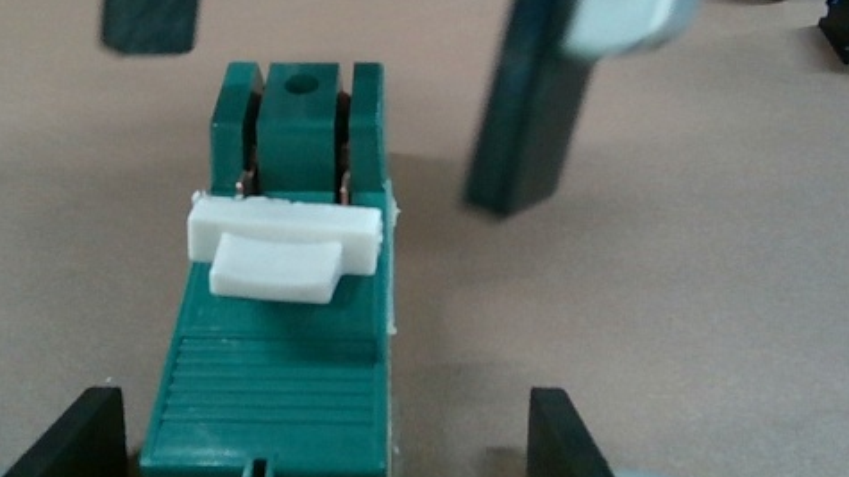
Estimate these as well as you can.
**how much do i slide the jaws over and up or down so they're lined up on the load switch seen at (279,340)
Measure in mm. Roughly is fine. Answer in JSON. Count right and up as positive.**
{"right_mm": -7, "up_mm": 32}

